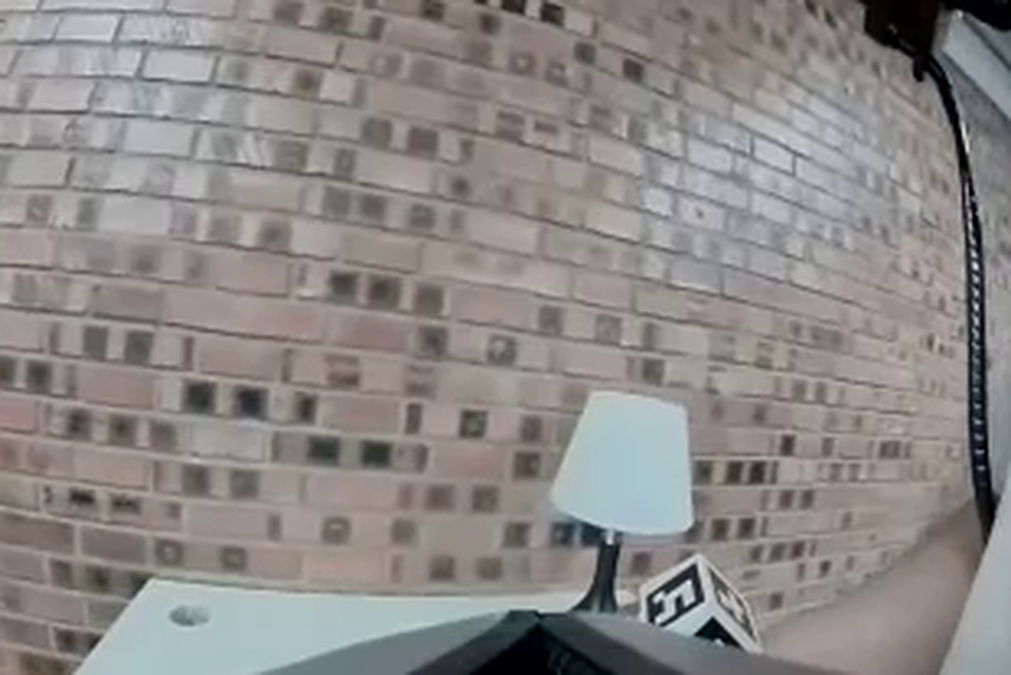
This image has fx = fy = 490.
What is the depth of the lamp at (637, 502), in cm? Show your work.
Physical span ≈ 20.6 cm
Endpoints: (552, 502), (693, 502)
Span in pixels = 693 - 552 = 141 px
Depth = focal length * physical span / span in pixels = 490 * 20.6 / 141 = 71.6 cm
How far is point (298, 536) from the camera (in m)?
0.69
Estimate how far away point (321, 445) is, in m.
0.69
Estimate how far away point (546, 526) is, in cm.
81.2
